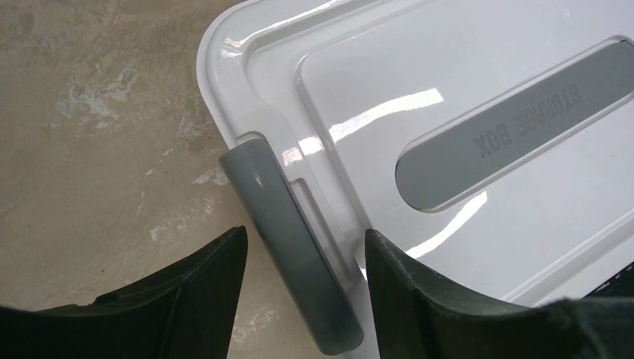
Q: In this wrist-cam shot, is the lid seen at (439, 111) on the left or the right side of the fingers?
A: Right.
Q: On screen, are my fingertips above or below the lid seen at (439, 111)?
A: Below.
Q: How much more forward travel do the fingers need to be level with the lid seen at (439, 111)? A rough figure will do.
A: About 5 centimeters.
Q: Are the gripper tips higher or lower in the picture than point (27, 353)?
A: Higher.
